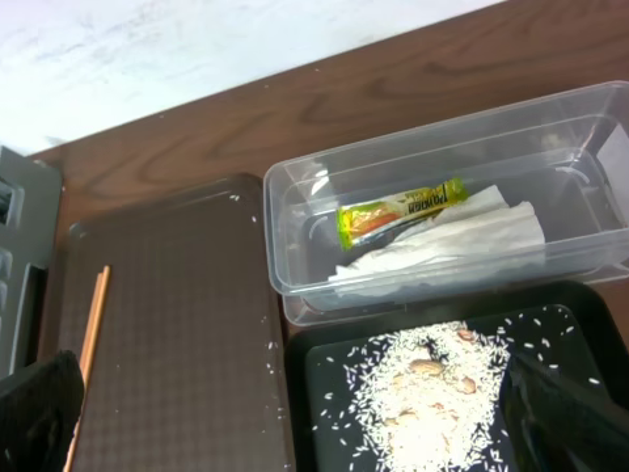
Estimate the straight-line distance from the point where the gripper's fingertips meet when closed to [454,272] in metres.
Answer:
0.308

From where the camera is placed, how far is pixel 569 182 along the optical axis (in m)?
0.427

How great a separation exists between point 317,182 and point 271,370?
19.3 cm

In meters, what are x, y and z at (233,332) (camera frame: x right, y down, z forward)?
(-0.086, 0.103, 0.449)

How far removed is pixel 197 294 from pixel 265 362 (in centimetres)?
11.5

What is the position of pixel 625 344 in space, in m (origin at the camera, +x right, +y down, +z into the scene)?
(0.256, 0.089, 0.366)

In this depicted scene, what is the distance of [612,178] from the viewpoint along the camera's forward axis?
40.1 centimetres

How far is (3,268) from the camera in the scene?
48.2 centimetres

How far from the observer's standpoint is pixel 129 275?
1.671 ft

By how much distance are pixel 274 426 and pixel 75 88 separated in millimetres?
500

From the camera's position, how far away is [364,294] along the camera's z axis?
0.407 metres

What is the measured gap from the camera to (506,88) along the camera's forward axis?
493 mm

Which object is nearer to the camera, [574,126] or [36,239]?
[574,126]

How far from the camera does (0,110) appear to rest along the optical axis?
56.3 centimetres

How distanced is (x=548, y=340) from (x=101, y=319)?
470 mm

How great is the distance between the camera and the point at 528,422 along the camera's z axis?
0.289 ft

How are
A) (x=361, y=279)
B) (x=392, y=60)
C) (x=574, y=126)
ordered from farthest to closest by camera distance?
(x=392, y=60) > (x=574, y=126) > (x=361, y=279)

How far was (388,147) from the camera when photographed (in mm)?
399

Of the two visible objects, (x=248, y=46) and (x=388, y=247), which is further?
(x=248, y=46)

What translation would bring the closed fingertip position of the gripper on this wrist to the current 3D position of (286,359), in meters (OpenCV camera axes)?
(-0.022, 0.087, 0.322)

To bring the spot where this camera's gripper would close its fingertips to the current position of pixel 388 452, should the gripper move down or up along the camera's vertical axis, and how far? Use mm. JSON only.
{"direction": "down", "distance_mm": 152}

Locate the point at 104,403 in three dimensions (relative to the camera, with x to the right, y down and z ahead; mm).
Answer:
(-231, 184, 451)

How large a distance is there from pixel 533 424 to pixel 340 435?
1.085 ft

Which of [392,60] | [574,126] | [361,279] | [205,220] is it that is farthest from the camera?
[392,60]

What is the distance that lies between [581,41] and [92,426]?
2.264 feet

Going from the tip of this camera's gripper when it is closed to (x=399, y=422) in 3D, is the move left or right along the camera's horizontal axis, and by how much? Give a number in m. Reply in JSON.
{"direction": "right", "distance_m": 0.080}

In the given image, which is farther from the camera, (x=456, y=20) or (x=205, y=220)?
(x=456, y=20)
